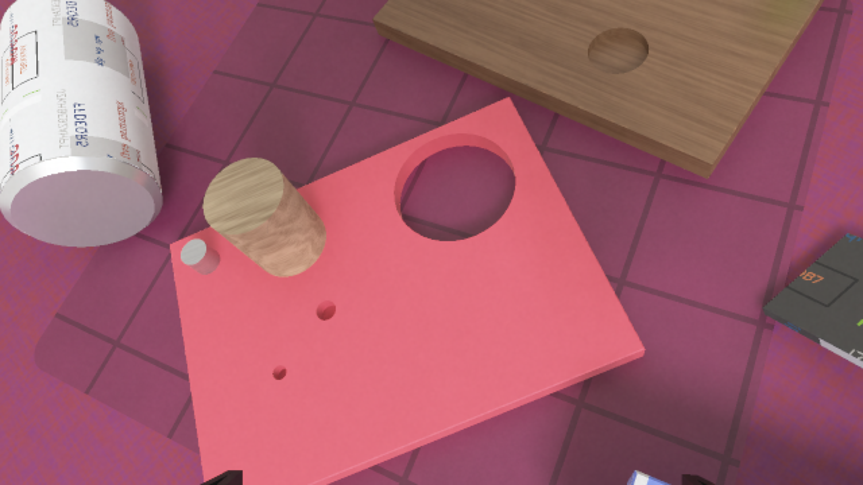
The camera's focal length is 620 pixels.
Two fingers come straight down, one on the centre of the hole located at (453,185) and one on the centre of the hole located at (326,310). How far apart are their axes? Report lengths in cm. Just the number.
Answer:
7.7
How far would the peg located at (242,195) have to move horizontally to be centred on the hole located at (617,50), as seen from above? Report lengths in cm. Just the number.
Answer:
17.2
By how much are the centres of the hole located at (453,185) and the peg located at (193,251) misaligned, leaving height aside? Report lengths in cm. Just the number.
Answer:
11.9
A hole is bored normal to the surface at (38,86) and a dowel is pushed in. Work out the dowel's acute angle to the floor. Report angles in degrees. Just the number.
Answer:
81
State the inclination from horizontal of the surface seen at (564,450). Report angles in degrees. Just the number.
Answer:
0
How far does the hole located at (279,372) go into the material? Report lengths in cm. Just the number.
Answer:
0.5
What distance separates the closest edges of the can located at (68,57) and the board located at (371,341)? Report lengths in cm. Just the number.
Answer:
1.9
